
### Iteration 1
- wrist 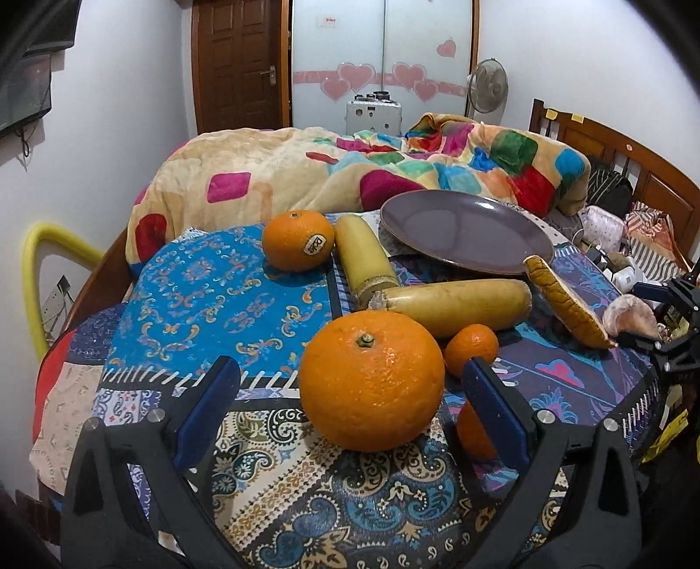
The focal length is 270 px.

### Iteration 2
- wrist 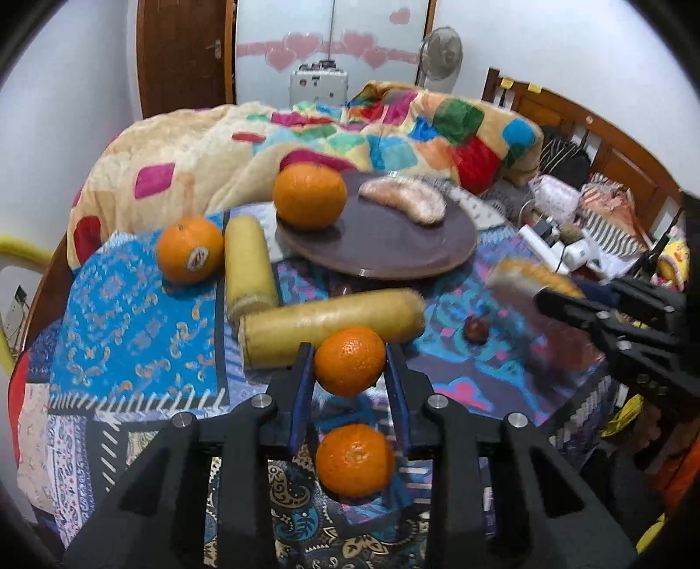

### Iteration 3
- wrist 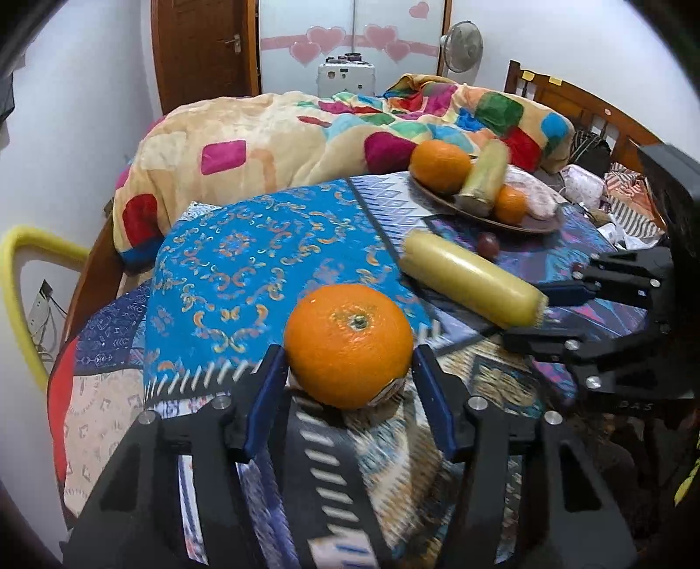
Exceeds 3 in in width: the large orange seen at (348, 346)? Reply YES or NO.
NO
